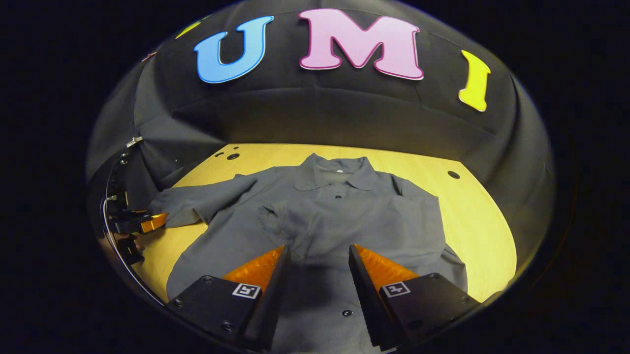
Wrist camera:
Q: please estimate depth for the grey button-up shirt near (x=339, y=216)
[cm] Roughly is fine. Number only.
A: 30
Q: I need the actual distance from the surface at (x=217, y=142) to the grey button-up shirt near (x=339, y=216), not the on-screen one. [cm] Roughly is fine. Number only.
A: 66
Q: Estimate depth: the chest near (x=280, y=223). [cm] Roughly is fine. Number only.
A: 28
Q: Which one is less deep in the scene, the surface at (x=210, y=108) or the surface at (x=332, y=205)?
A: surface at (x=332, y=205)
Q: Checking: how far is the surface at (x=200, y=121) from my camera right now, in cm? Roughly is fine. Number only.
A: 51
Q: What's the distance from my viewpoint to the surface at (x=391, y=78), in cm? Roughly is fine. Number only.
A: 33
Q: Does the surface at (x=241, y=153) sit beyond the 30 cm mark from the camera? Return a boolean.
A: True
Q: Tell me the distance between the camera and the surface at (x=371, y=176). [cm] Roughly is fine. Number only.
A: 42
